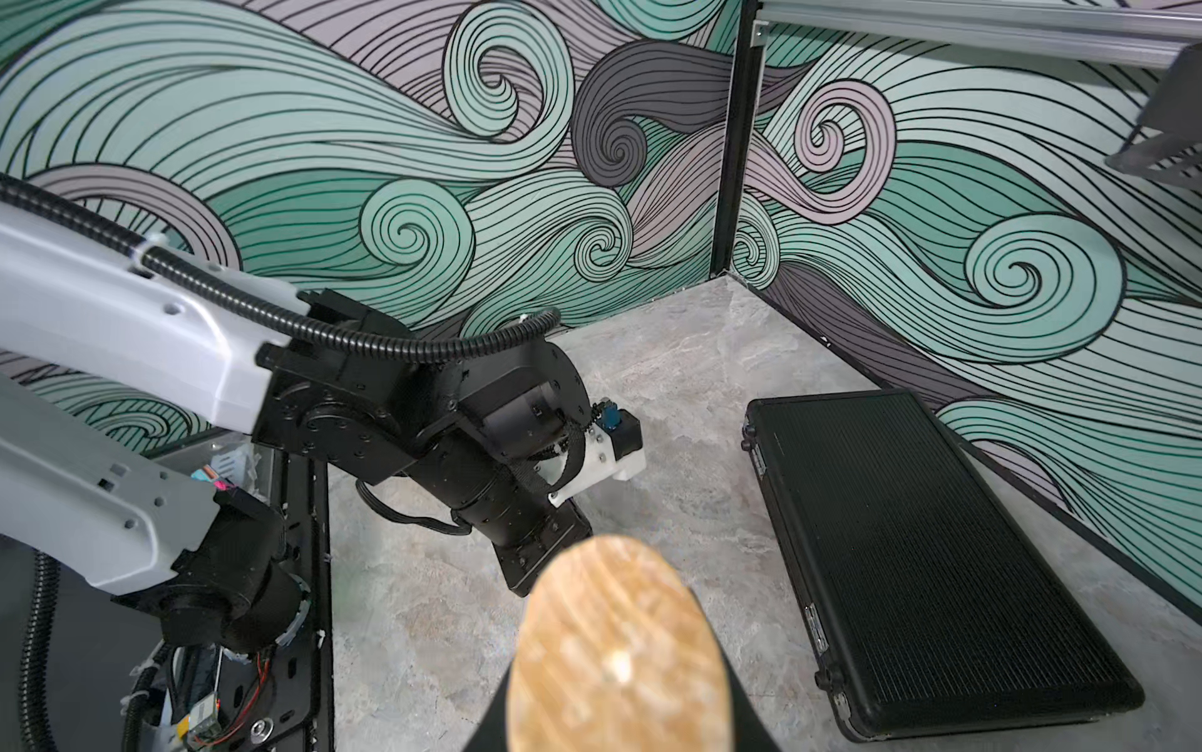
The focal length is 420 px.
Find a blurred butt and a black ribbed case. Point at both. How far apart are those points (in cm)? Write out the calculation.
Blurred butt: at (618, 650), depth ≈ 7.1 cm
Black ribbed case: at (912, 553), depth ≈ 38.6 cm
Gap across the image ≈ 29.5 cm
Depth gap = 38.6 − 7.1 = 31.5 cm
Straight-line distance = √(gap across the image² + depth gap²) = √(29.5² + 31.5²) = 43.2 cm
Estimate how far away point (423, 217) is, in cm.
57.0
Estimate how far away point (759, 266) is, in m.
0.827
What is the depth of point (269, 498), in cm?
49.5
